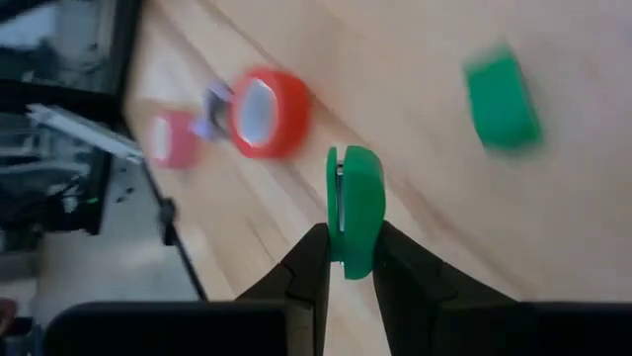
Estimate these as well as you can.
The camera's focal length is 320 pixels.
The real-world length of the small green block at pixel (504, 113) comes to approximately 38 millimeters.
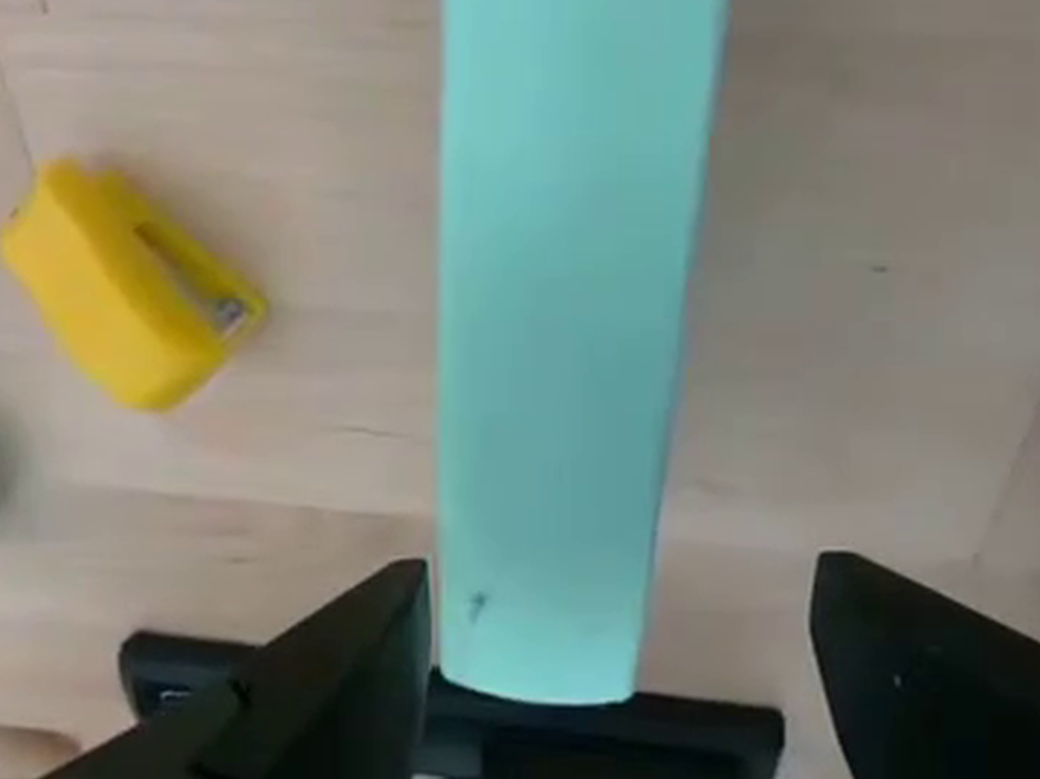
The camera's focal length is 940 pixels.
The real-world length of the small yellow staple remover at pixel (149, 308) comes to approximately 37 millimeters.
